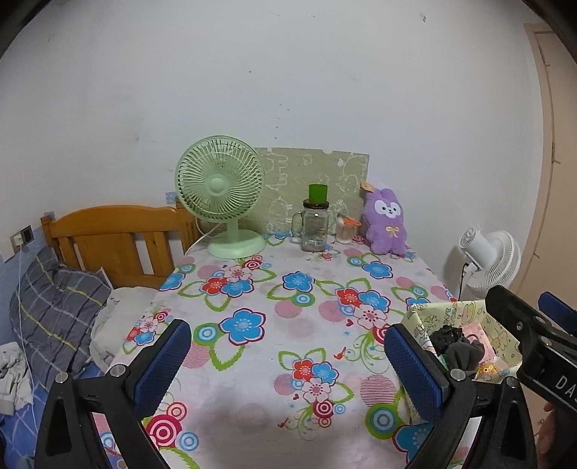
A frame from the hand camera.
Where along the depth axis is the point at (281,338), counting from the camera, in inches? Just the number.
14.3

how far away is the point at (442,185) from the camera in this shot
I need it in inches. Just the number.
28.6

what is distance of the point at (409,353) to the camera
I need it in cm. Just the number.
7.7

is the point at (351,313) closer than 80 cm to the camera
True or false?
True

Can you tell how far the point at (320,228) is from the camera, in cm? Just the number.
64.1

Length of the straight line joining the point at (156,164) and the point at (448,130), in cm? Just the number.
104.3

